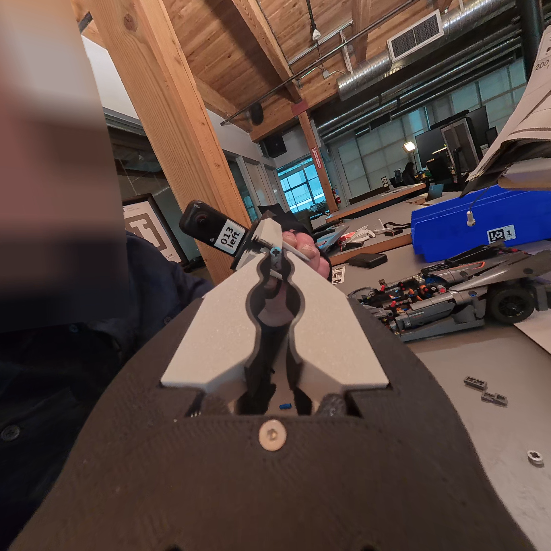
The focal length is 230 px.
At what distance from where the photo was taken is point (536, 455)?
16.2 cm

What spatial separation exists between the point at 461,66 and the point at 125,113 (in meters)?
6.269

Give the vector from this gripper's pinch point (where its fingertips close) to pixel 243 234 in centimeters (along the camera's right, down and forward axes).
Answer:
(-4.4, -4.2, 16.8)

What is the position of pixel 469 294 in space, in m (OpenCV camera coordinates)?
(0.240, 0.024, 0.287)

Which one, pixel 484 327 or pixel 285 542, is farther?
pixel 484 327

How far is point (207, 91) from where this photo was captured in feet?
12.072

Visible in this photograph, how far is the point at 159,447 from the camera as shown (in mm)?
47

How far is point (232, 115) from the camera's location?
14.218 ft

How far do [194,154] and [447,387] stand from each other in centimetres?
85.7

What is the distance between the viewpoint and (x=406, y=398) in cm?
6.0

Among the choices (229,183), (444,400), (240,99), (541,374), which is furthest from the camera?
(240,99)

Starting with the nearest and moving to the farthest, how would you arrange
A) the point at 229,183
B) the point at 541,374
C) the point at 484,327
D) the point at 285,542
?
the point at 285,542, the point at 541,374, the point at 484,327, the point at 229,183

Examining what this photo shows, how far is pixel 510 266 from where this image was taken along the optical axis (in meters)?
0.277

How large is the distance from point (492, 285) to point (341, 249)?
59.8 centimetres

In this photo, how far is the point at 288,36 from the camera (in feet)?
11.256

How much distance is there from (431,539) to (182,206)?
93.0cm

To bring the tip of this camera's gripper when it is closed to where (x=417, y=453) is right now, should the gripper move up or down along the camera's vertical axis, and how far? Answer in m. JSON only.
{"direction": "down", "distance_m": 0.051}

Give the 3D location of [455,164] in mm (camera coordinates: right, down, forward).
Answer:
(1146, -708, 1472)

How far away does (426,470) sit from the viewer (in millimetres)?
45

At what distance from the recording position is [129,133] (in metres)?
2.625

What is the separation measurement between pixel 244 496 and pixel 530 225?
2.139 ft

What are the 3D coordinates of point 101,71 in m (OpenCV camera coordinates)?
(-1.607, -1.889, 2.138)

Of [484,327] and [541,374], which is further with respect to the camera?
[484,327]

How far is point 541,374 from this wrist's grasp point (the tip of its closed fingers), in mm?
275

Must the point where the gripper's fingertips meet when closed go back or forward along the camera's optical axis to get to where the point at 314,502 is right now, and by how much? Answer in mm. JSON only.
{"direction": "back", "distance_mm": 112}

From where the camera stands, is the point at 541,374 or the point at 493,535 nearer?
the point at 493,535

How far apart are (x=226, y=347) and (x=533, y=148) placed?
327 millimetres
